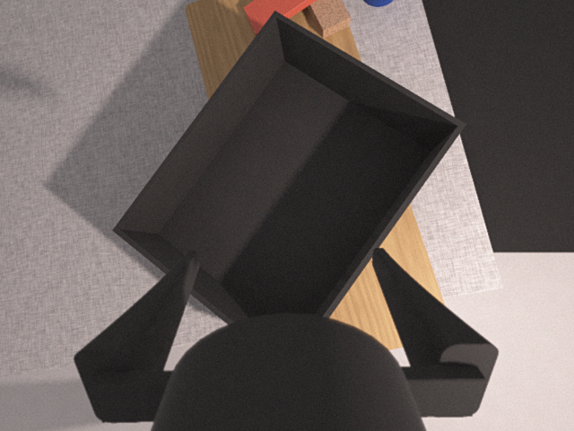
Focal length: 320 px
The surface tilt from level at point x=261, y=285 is 0°.
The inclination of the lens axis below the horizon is 81°.
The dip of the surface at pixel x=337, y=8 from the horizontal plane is 0°.
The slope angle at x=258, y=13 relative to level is 12°.
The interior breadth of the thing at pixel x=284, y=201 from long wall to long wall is 23.5 centimetres.
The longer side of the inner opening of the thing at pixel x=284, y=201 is 29.9 centimetres.
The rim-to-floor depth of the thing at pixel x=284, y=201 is 8.5 centimetres.
